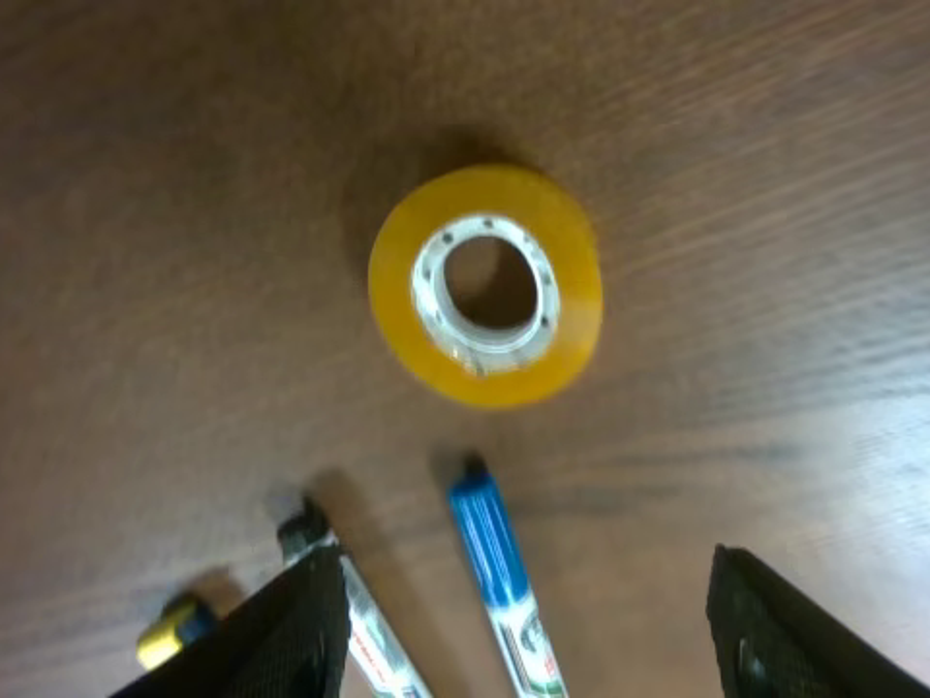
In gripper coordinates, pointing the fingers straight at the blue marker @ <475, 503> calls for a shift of 2cm left and 4cm down.
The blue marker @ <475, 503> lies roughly 8cm from the fingertips.
